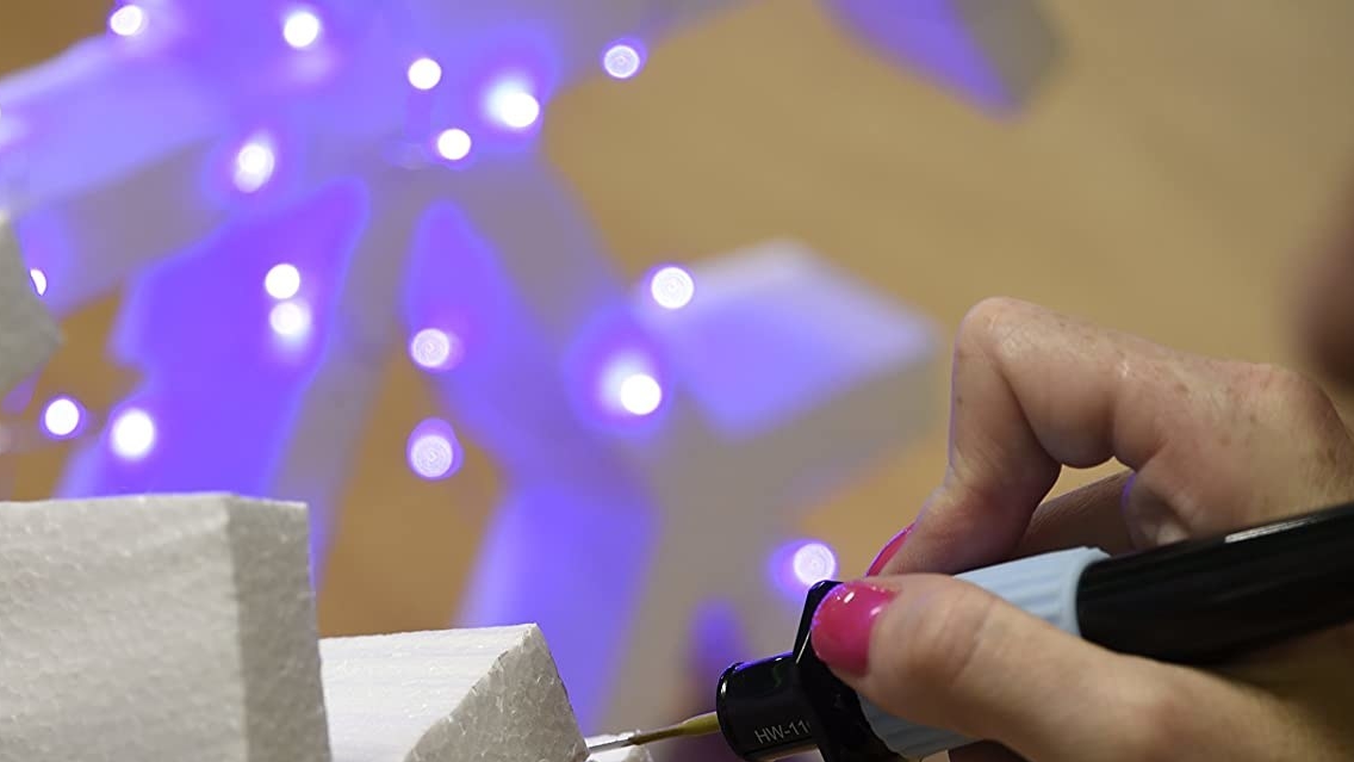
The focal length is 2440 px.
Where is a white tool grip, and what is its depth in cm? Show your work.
Pixel: (1017, 589)
Endpoints: (890, 750), (1074, 550)
Size in pixels = √((1074 - 890)² + (750 - 550)²) = 272 px
Physical size ≈ 3.9 cm
Distance from the camera = focal length × physical size / size in pixels = 2440 × 3.9 / 272 = 35.0 cm
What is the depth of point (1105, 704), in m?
0.331
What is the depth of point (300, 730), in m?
0.322
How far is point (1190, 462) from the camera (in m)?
0.364
